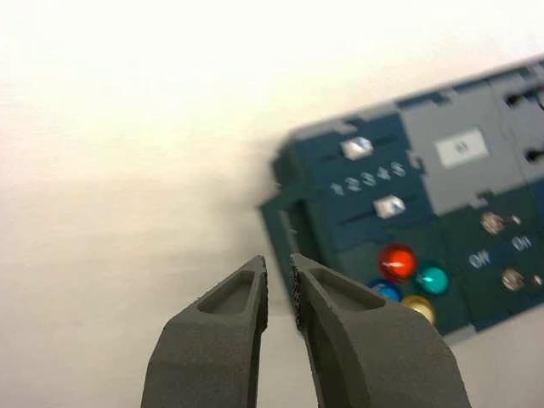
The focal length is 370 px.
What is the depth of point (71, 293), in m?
0.357
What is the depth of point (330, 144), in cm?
31.8
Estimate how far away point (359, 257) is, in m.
0.313
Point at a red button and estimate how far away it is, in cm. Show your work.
Pixel: (399, 263)
Edges: (398, 244), (398, 282)
Span in the image = 282 − 244 = 38 px
Physical span ≈ 3.2 cm
Distance from the camera = focal length × physical span / span in the image = 370 × 3.2 / 38 = 31.2 cm
